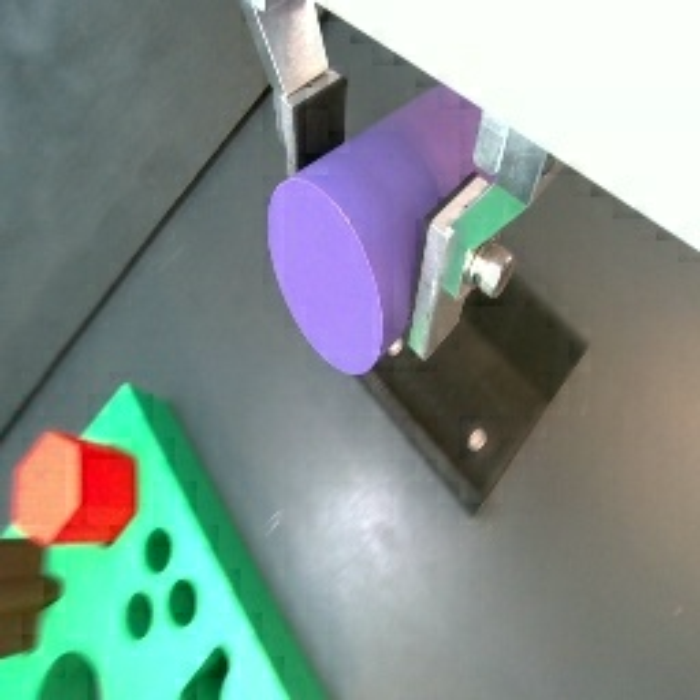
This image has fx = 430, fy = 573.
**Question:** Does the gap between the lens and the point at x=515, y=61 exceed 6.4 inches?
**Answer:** No.

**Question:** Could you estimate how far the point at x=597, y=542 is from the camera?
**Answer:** 0.27 meters.

